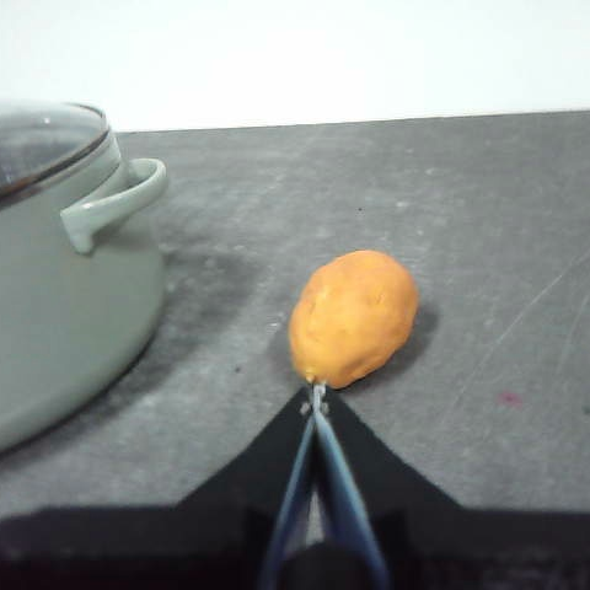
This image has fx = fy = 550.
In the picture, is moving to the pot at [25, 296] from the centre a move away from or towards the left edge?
towards
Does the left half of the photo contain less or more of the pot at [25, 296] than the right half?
more
